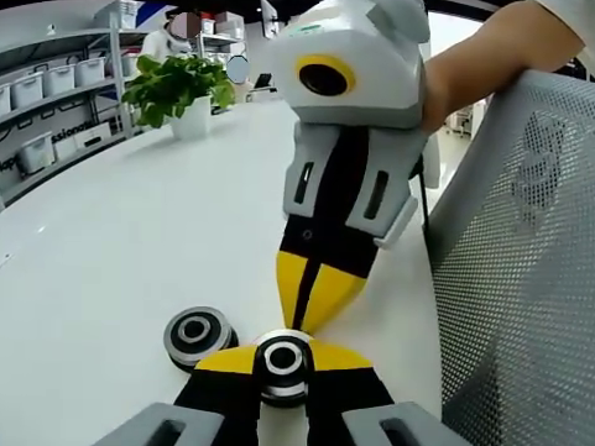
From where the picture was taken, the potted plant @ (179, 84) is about 633mm away.
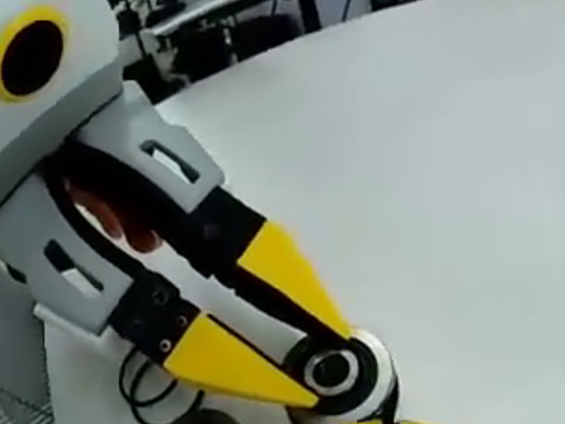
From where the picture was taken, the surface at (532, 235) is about 163mm away.
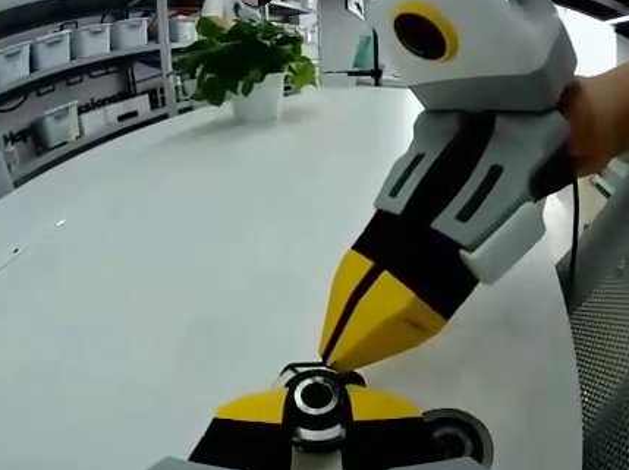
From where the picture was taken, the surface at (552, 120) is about 81mm away.
